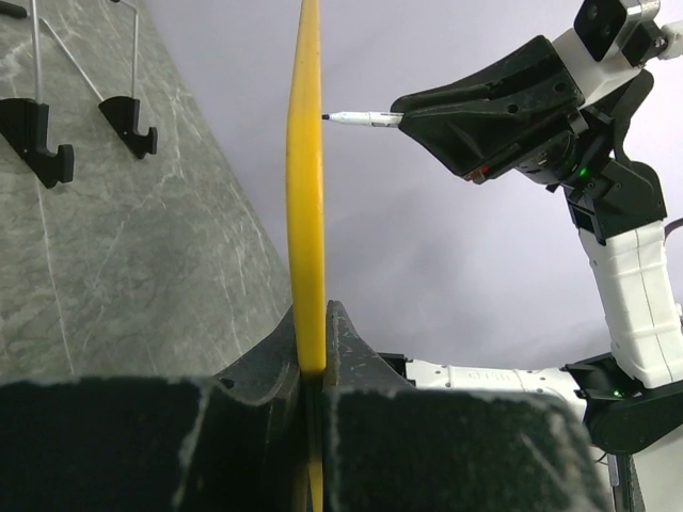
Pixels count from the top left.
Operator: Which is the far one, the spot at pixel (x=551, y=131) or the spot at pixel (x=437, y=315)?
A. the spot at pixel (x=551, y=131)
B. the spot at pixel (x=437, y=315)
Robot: B
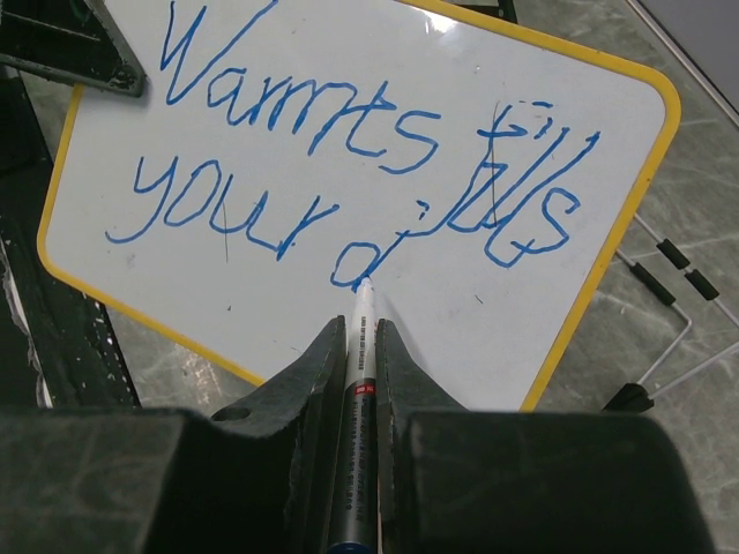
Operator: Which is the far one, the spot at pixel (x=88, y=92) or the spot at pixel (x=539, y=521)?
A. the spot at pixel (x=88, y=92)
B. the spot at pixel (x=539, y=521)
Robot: A
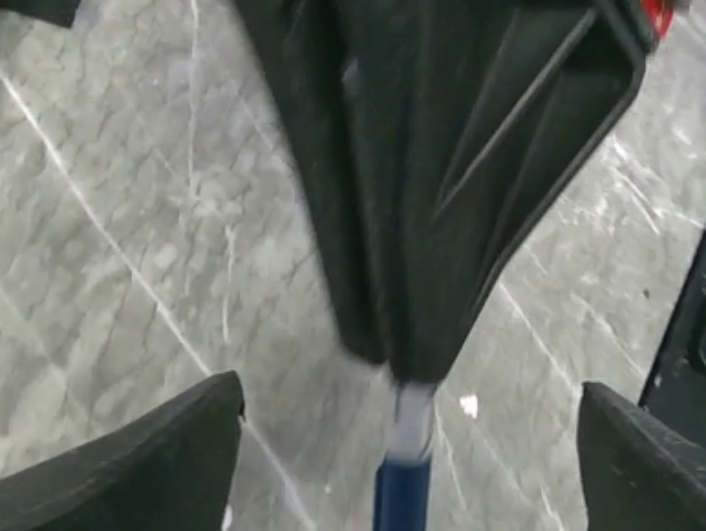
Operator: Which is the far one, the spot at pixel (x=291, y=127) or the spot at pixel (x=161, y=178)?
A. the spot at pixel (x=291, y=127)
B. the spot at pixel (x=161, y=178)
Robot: B
